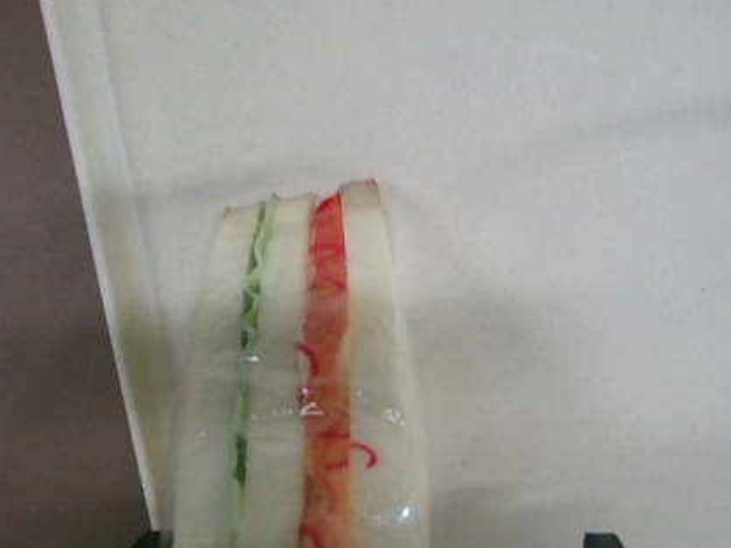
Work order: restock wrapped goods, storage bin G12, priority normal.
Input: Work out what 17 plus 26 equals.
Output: 43
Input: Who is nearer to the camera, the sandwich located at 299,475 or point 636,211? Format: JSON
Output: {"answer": "sandwich located at 299,475"}
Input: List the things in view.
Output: wrapped sandwich, cream tray-like surface, brown surface, dark gripper tips
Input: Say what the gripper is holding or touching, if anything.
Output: nothing that can be seen
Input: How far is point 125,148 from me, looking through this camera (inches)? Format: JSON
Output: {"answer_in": 8.3}
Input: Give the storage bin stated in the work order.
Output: G12
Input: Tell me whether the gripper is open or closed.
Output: The gripper is open, with its two dark tips well apart.
